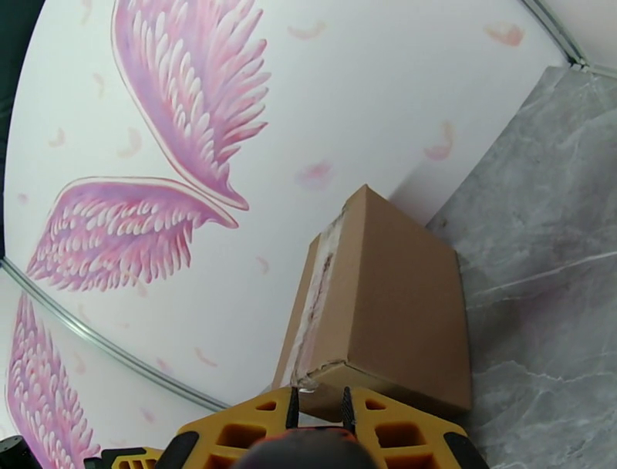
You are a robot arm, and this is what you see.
1. Say the depth of the spot at pixel (407, 185). Use metres. Roughly is fine.
About 0.50 m
2. In this image, which is closer: the spot at pixel (391, 109) or the spot at pixel (440, 285)?
The spot at pixel (440, 285)
3. How far into the scene is the spot at pixel (170, 138), counting from the camera? Use metres. Roughly is fine.
About 0.49 m
4. Is it the case that the spot at pixel (531, 66) is closer to the camera than the spot at pixel (439, 301)? Reply YES or NO.
NO
5. From the camera, how far is the spot at pixel (362, 205)? Use metres. Roughly is fine.
About 0.36 m
6. Work out how far the spot at pixel (391, 109) is from the spot at pixel (439, 301). Use metres. Roughly is fine.
About 0.29 m
